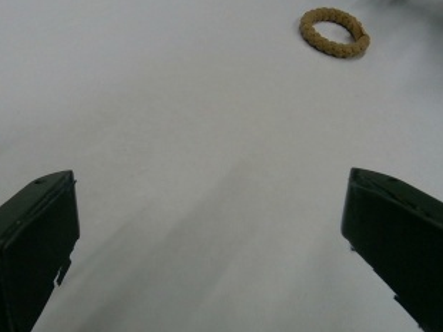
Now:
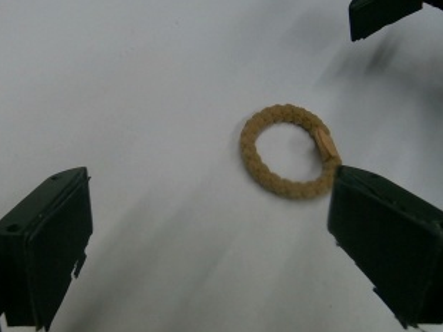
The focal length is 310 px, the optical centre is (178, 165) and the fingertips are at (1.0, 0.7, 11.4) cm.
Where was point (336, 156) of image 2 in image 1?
[366, 34]
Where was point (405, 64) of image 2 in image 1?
[420, 3]
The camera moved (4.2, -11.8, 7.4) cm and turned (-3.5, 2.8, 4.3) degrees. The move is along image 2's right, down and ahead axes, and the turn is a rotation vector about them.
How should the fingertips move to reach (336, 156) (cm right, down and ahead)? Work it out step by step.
Match in image 1: (366, 34)
Lens distortion: small
Without the rotation = (366, 34) rotated by (3.5, -2.8, -4.3) degrees = (340, 2)
Shift in y = 2 - 156 = -154 px
Pixels from centre = 2 - 165 = -163 px
Depth = (focal length * move down - pixels from centre * move ahead) / shift = (310 * (-11.8) - (-163) * 7.4) / (-154) = (-3658 - (-1206.2)) / (-154) = -2451.8 / (-154) = 15.9 cm
Right of the camera = (x - centre x) * depth / focal length = (336 - 178) * 15.9 / 310 = 8.1 cm
Down from the camera = (y - centre y) * depth / focal length = (156 - 165) * 15.9 / 310 = -0.5 cm
From the fingertips = (right, down, depth) - fingertips = (8.1, -0.5, 15.9) - (1.0, 0.7, 11.4) = (7.1, -1.2, 4.5) cm
Would closing now pinch that exact spot? no
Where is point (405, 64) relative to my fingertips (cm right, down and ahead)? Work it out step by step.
Match in image 1: (420, 3)
Lens distortion: small
Without the rotation = (420, 3) rotated by (3.5, -2.8, -4.3) degrees = (391, -33)
Shift in y = -33 - 64 = -97 px
Pixels from centre = -33 - 165 = -198 px
Depth = (focal length * move down - pixels from centre * move ahead) / shift = (310 * (-11.8) - (-198) * 7.4) / (-97) = (-3658 - (-1465.2)) / (-97) = -2192.8 / (-97) = 22.6 cm
Right of the camera ~ 16.7 cm
Down from the camera ~ -7.4 cm
From the fingertips = (right, down, depth) - fingertips = (16.7, -7.4, 22.6) - (1.0, 0.7, 11.4) = (15.7, -8.1, 11.2) cm
Would closing now pinch that exact spot? no
